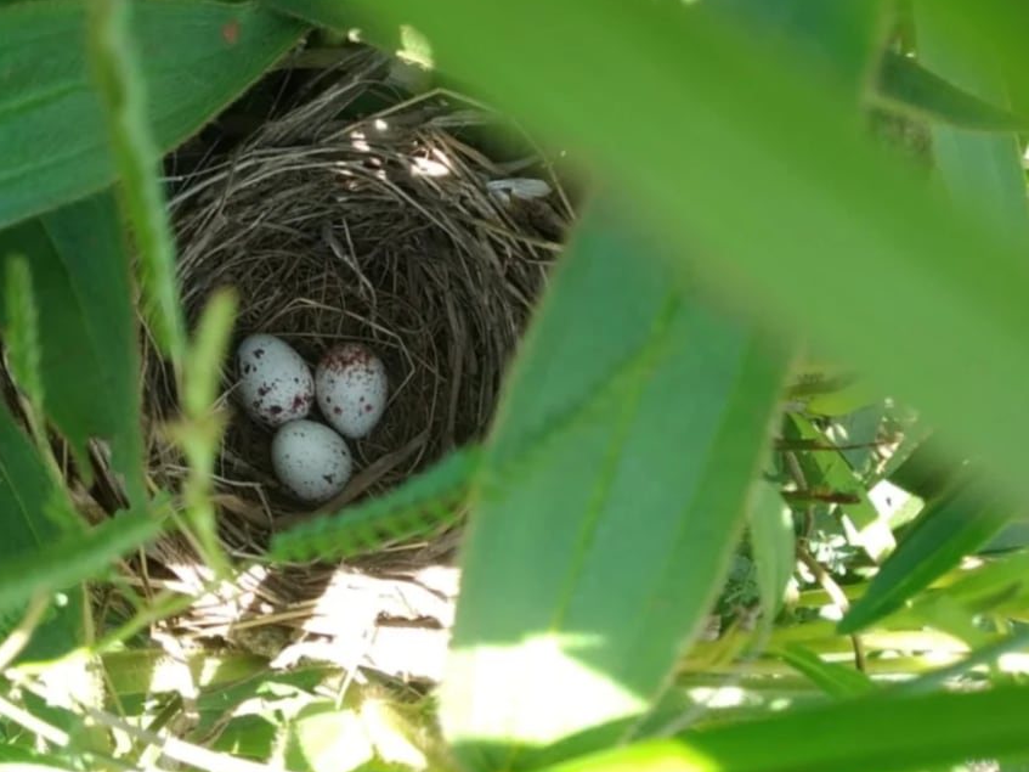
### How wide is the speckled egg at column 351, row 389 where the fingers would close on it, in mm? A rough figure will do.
14 mm

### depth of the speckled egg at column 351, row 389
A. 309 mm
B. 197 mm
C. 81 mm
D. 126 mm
A.

